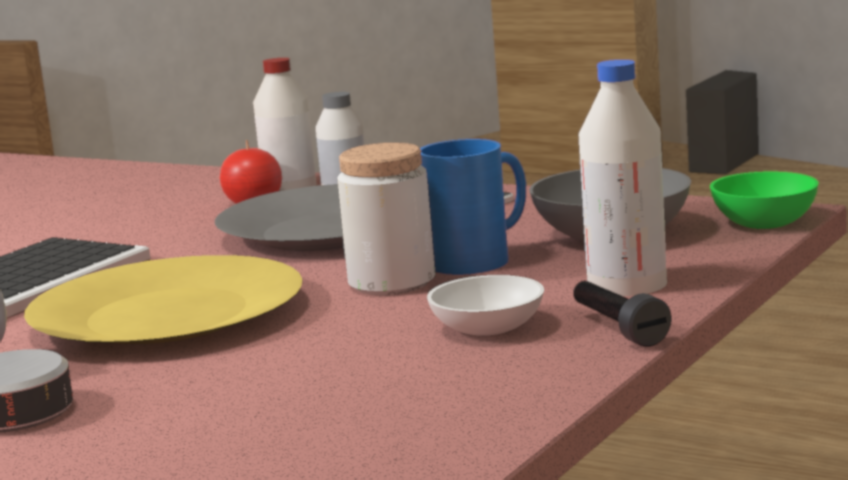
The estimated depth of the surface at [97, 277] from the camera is 142 centimetres.
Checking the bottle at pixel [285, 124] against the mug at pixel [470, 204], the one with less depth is the mug.
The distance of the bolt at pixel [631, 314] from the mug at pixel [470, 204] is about 26 centimetres.
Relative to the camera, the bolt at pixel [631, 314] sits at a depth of 116 centimetres.
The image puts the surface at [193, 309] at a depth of 134 centimetres.
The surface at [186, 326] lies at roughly 130 centimetres from the camera.
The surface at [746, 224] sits 145 centimetres from the camera.
